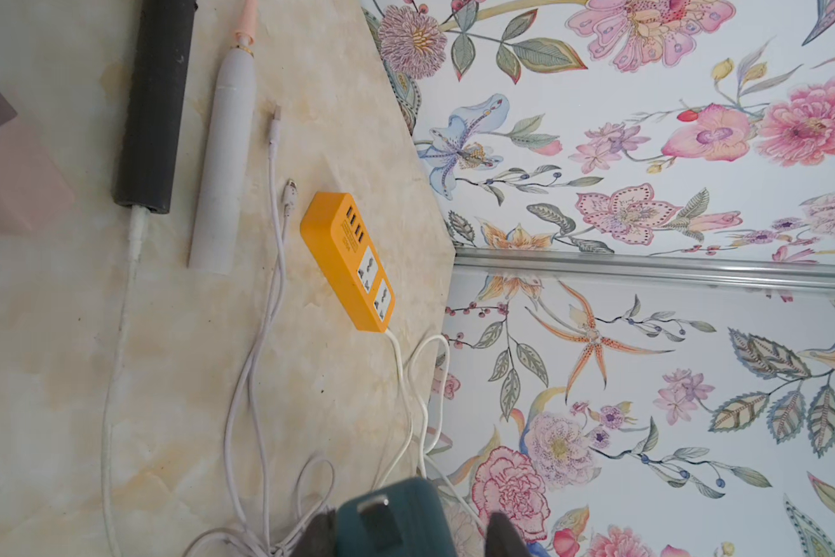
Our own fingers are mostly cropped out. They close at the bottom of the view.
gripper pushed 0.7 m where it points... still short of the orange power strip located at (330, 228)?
No
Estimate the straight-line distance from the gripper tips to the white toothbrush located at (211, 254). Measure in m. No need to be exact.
0.21 m
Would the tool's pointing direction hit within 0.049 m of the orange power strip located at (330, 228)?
No
